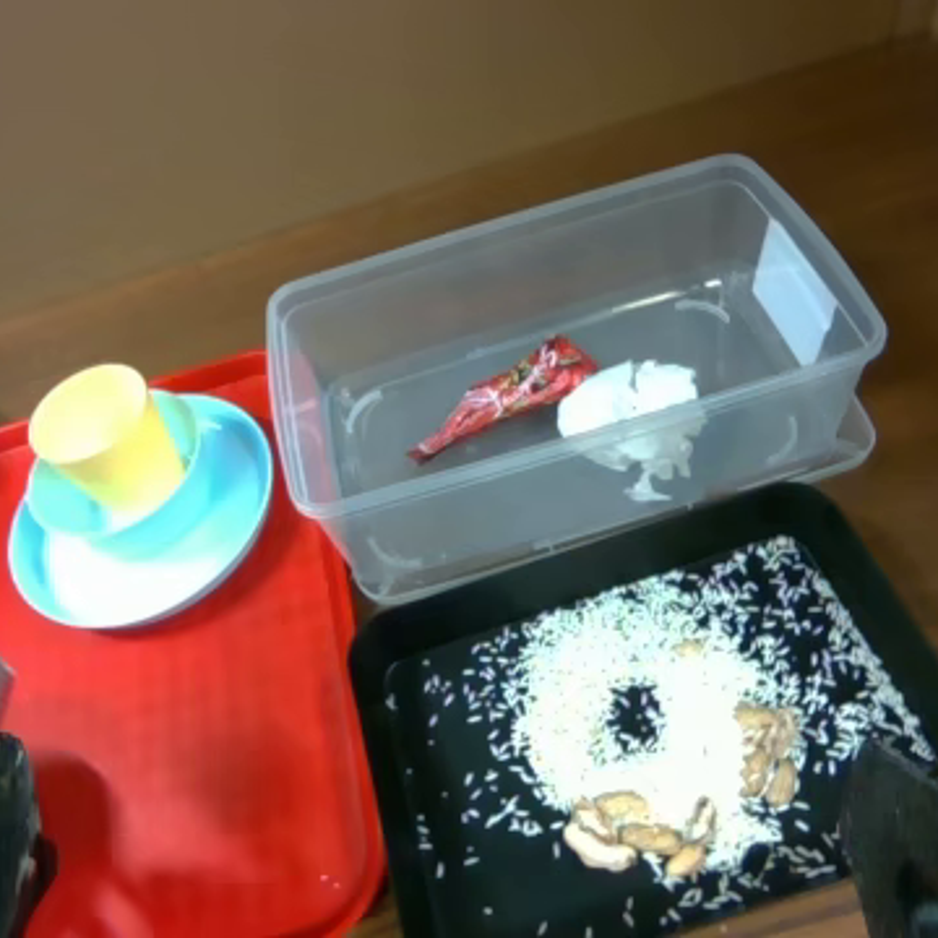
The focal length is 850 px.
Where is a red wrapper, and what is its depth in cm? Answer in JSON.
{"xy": [558, 366], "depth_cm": 55.6}
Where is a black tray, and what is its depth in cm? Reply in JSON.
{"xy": [525, 889], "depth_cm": 39.4}
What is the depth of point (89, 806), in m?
0.46
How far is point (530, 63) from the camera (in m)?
0.67
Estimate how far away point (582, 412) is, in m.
0.51
